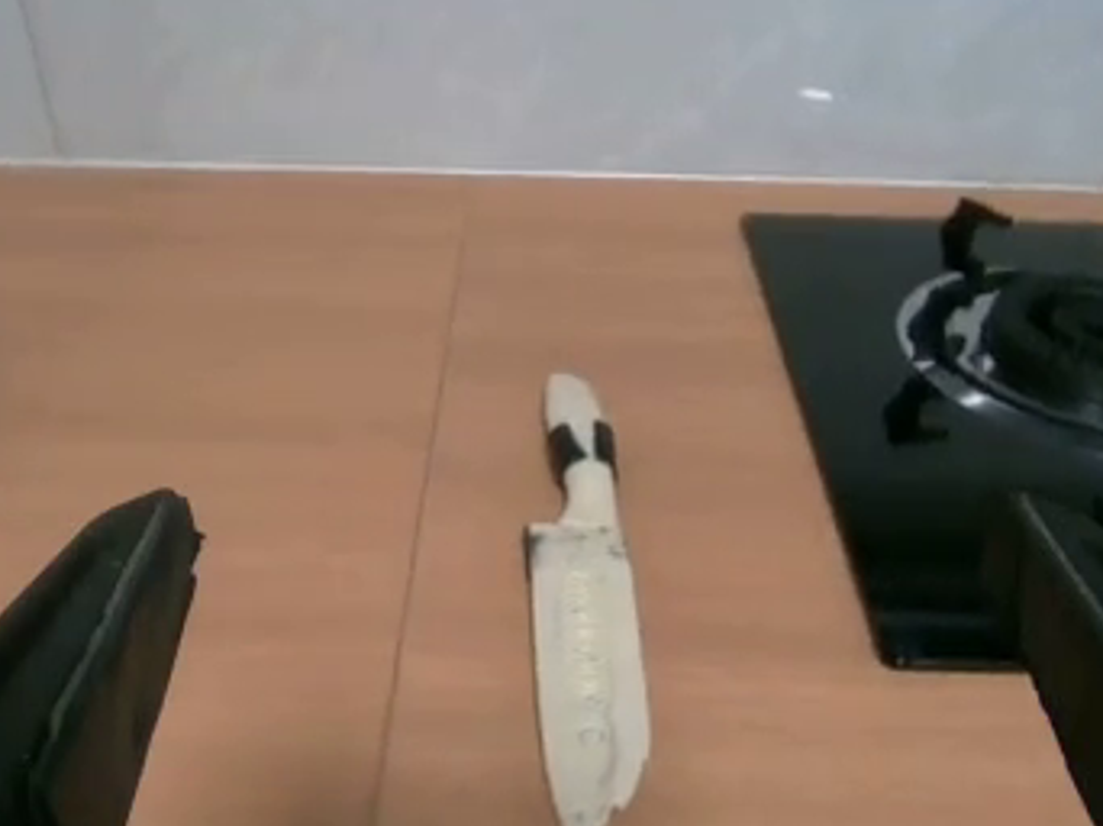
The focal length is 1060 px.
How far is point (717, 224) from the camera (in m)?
0.699
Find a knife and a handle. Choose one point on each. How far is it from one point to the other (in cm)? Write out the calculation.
Knife: at (591, 711), depth ≈ 37.9 cm
Handle: at (575, 424), depth ≈ 49.5 cm
Gap in the image plane ≈ 11.6 cm
Depth gap = 49.5 − 37.9 = 11.6 cm
Distance = √(gap in the image plane² + depth gap²) = √(11.6² + 11.6²) = 16.4 cm
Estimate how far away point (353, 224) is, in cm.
68.5
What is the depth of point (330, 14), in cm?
75.3
